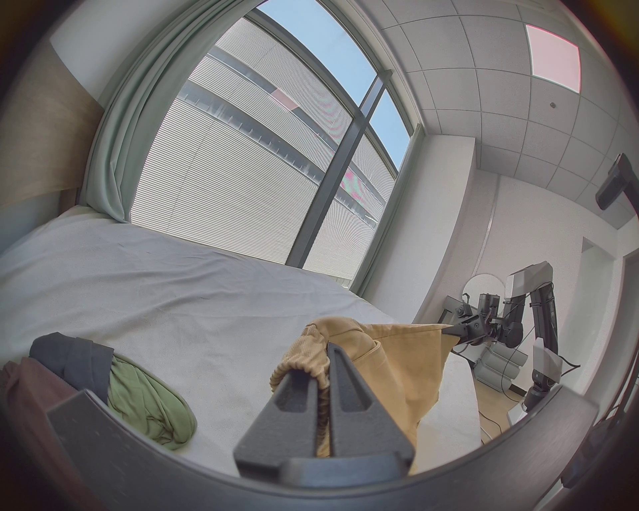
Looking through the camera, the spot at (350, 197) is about 1.7m away.
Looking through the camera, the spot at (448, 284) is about 2.1m away.
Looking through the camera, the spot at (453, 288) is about 2.0m away.
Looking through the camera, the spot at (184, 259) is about 0.6m away.
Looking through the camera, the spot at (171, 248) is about 0.6m away.
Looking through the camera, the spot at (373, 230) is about 2.1m away.
